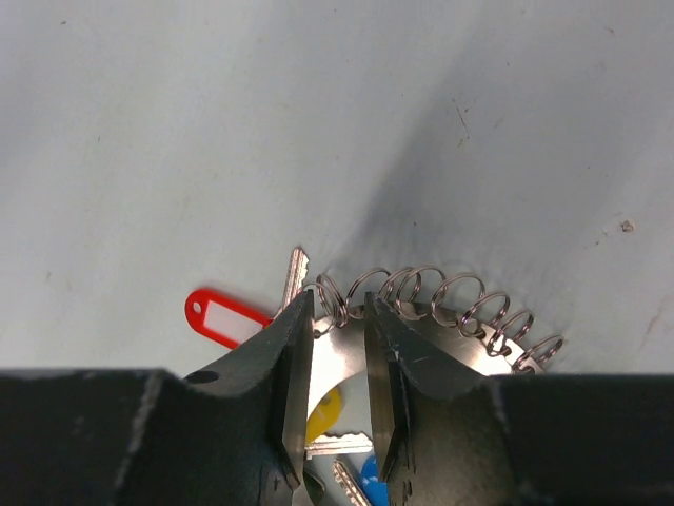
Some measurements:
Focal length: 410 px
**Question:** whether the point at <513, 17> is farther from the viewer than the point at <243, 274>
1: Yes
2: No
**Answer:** 2

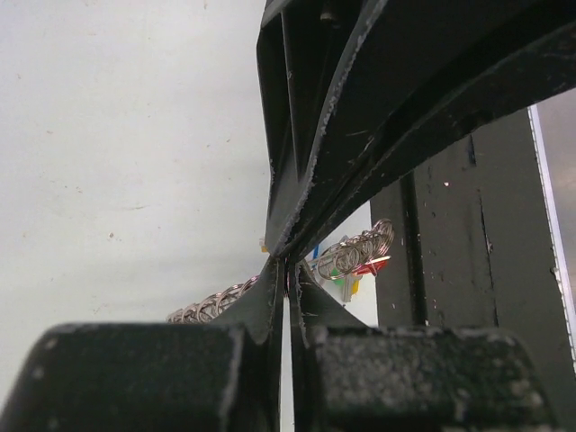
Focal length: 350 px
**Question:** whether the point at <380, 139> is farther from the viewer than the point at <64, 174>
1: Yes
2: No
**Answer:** 2

